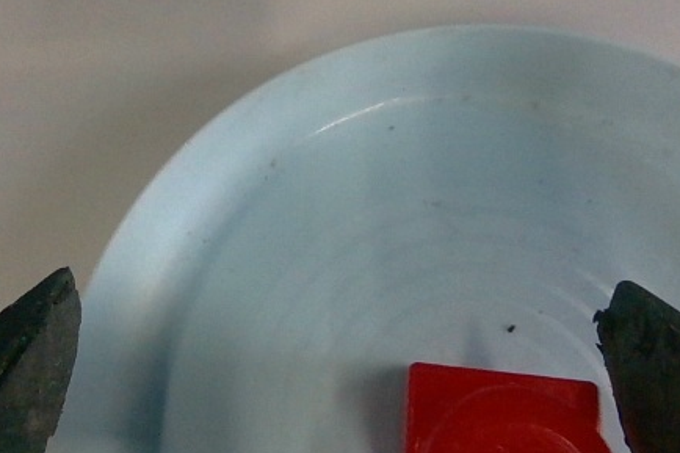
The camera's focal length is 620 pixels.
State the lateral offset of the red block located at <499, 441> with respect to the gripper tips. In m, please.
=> 0.024 m to the right
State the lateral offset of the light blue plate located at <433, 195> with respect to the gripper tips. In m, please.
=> 0.029 m to the right
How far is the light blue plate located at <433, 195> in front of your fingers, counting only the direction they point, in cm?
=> about 5.0 cm
